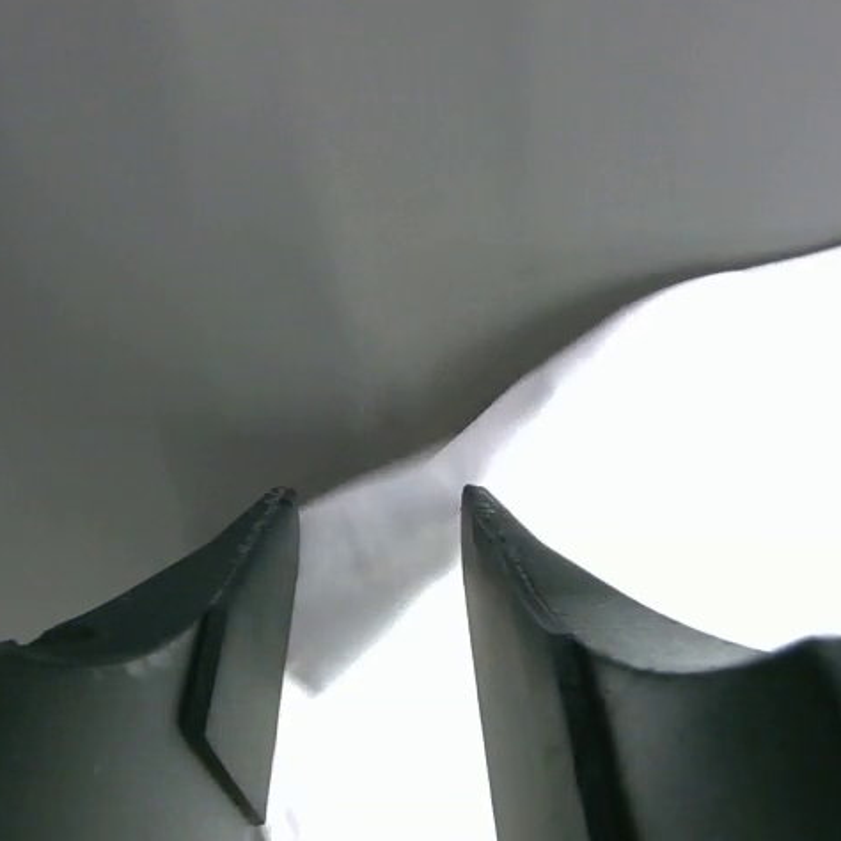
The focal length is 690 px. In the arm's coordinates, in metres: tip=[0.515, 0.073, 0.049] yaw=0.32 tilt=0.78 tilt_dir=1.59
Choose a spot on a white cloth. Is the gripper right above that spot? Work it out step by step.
White cloth: pixel (719, 469)
Spot straight below the gripper: (346, 481)
Error right in the image: about 0.118 m
Error up in the image: about -0.004 m
Image right, in the arm's axes = (cos(yaw), sin(yaw)) = (cos(0.32), sin(0.32)) = (0.949, 0.315)
Image up, in the arm's axes = (-sin(yaw), cos(yaw)) = (-0.315, 0.949)
Move = error right * image right + error up * image up = 0.118 * (0.949, 0.315) + (-0.004) * (-0.315, 0.949) = (0.113, 0.033) m
Target = tip + move = (0.515, 0.073) + (0.113, 0.033) = (0.628, 0.106) m
Length of the move = sqrt(0.113^2 + 0.033^2) = 0.118 m
Lined up (within 0.02 m)? 0.118 >= 0.02, so no
